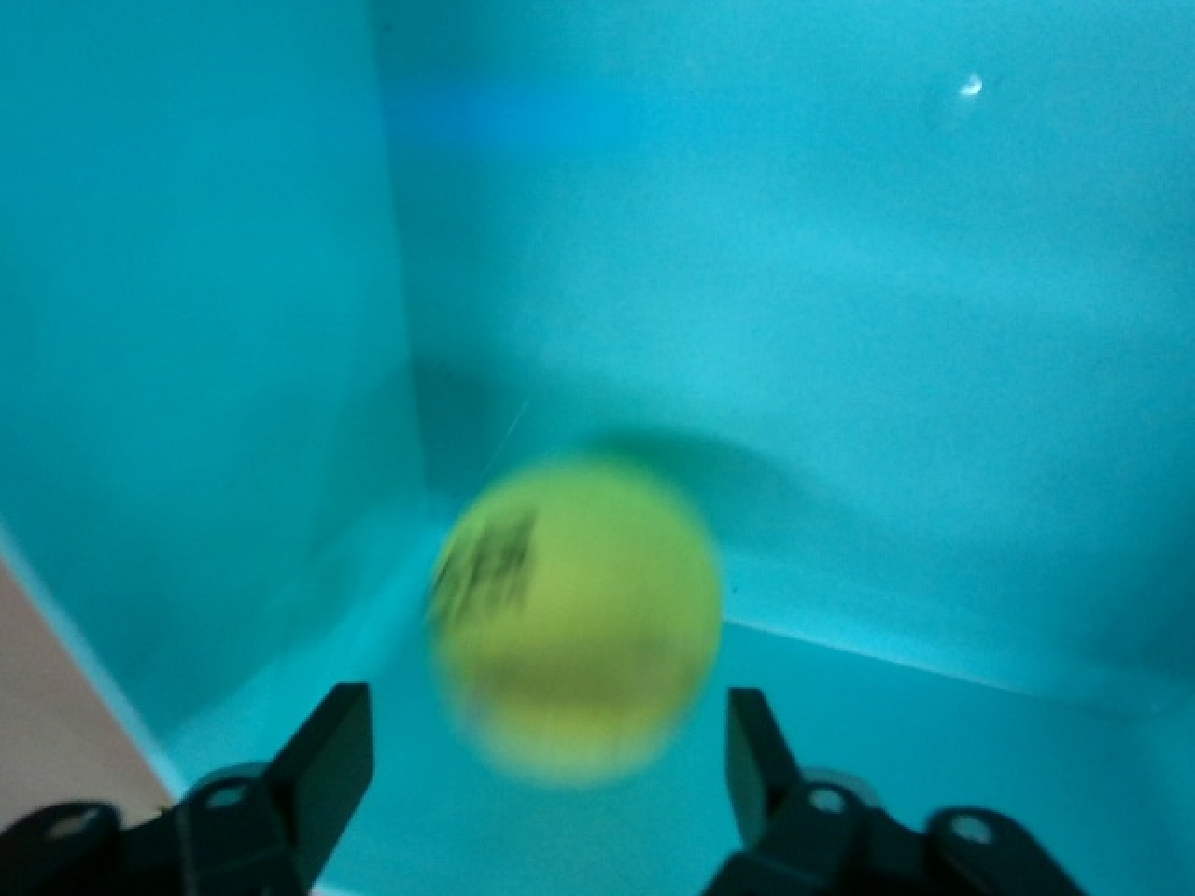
[request] For my lab report, what is the width of the tennis ball at (581, 616)? (Unit: cm) Reply in plain English.
[reply] For the tennis ball at (581, 616), the width is 7.5 cm.
[request] Report the depth value at the tennis ball at (581, 616). (Unit: cm) Reply in plain English.
[reply] The tennis ball at (581, 616) sits 16.7 cm from the camera.
